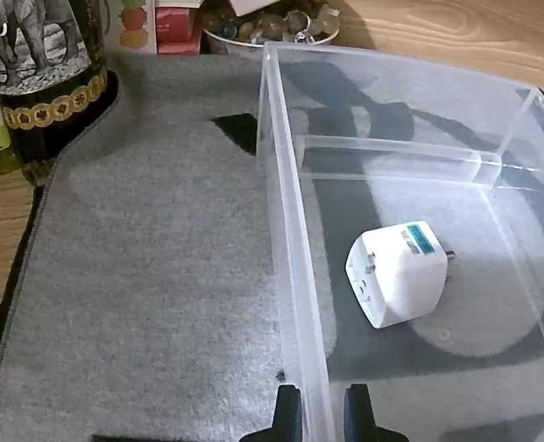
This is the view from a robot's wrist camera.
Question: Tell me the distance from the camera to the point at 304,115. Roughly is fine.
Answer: 23 centimeters

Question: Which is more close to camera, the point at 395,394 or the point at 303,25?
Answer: the point at 395,394

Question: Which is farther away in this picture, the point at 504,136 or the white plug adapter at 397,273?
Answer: the point at 504,136

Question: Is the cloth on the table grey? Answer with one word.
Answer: Yes

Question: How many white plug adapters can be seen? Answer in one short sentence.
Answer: There is one white plug adapter.

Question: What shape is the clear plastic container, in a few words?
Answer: A rectangular open box

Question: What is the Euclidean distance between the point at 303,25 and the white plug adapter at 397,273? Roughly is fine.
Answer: 21 centimeters

